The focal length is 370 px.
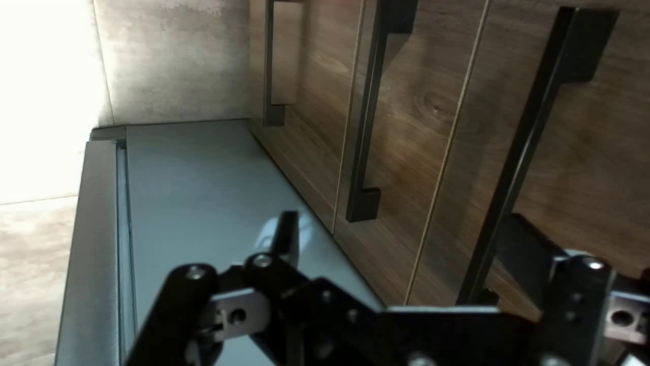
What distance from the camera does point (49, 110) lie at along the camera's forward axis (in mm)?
708

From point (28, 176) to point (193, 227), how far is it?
0.484 m

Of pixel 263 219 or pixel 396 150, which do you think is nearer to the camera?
pixel 396 150

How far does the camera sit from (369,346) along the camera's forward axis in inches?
2.88

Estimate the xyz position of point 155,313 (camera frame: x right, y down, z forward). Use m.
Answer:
(-0.042, 0.032, 0.091)

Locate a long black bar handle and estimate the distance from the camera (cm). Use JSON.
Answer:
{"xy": [527, 132], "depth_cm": 19.4}

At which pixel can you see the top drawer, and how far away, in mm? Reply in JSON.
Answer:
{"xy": [604, 168], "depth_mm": 192}

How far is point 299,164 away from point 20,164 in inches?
22.86

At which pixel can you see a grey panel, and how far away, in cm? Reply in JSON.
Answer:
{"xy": [203, 192], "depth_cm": 58.5}

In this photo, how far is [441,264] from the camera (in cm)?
31.3

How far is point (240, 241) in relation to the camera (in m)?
0.491

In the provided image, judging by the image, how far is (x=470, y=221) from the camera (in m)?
0.279

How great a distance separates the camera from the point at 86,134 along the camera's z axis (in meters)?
0.754

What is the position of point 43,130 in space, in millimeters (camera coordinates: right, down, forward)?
(-549, -104, 720)

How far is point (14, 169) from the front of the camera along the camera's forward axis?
72.9cm

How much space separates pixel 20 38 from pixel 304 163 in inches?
21.63

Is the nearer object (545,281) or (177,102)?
(545,281)

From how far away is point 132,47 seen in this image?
0.717 m

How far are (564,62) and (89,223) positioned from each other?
0.545 meters

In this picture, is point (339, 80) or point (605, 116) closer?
point (605, 116)
